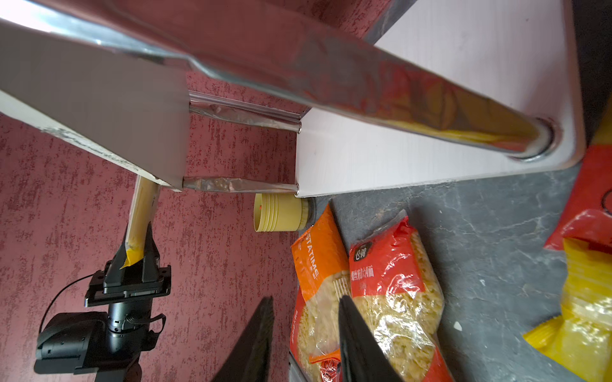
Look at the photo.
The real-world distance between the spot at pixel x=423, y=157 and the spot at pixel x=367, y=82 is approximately 17.4 cm.
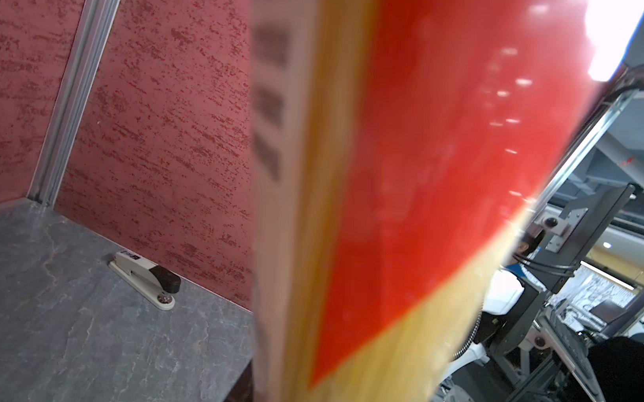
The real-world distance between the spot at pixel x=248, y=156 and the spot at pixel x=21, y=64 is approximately 39.7 cm.
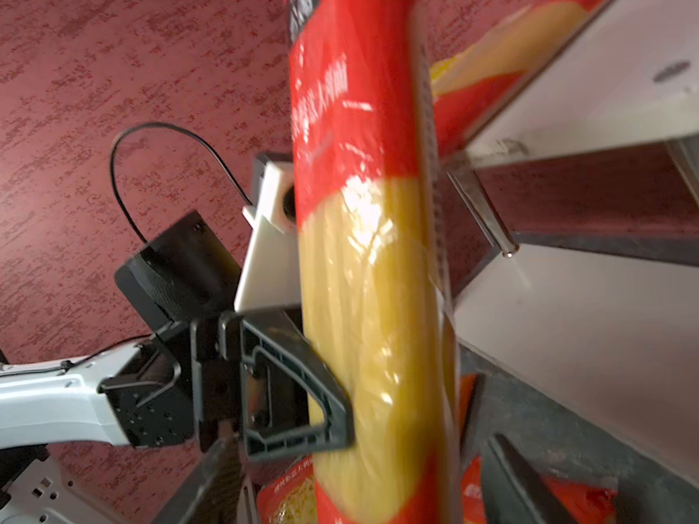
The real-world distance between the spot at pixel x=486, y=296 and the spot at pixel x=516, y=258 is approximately 8.7 cm.
